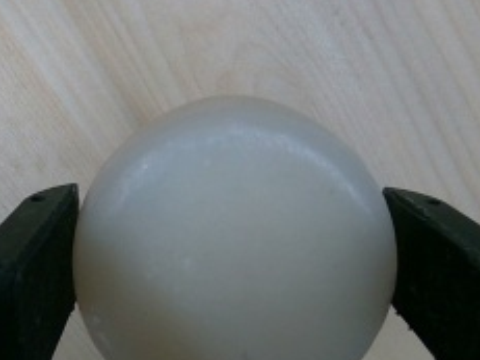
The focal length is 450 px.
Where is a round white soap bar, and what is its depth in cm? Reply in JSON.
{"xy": [235, 252], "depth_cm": 7.6}
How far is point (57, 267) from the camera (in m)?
0.082
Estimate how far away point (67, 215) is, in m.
0.088
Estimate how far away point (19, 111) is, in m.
0.166
